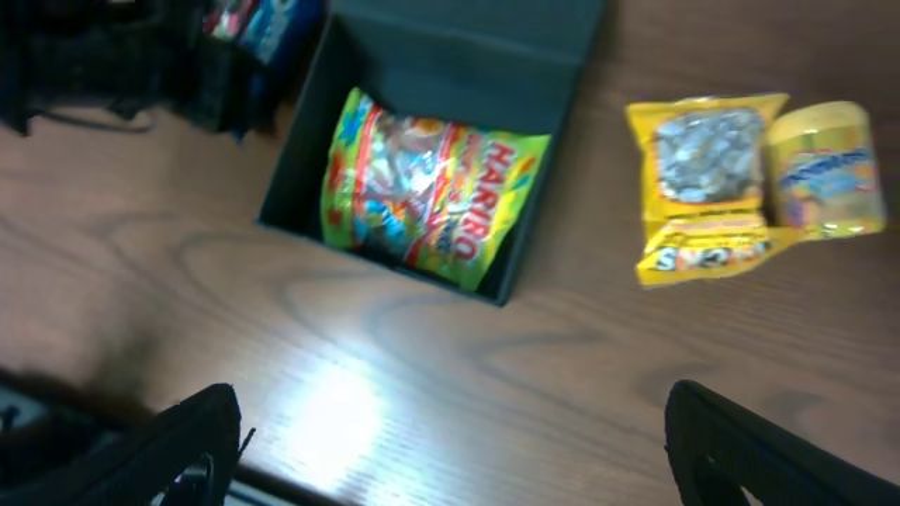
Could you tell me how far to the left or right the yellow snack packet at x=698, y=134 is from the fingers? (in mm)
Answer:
From here, 189 mm right.
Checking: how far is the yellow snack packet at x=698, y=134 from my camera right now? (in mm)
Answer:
Close to 343 mm.
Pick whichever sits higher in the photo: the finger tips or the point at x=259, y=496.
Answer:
In the photo, the finger tips appear higher than the point at x=259, y=496.
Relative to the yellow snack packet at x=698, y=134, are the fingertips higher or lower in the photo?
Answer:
The fingertips are lower in the photo.
